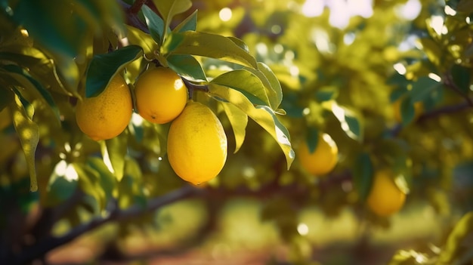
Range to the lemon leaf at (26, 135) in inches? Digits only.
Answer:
28.9
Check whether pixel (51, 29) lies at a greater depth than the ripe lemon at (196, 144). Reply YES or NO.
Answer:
NO
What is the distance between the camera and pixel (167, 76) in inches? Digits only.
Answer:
28.7
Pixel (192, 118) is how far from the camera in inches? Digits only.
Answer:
29.1
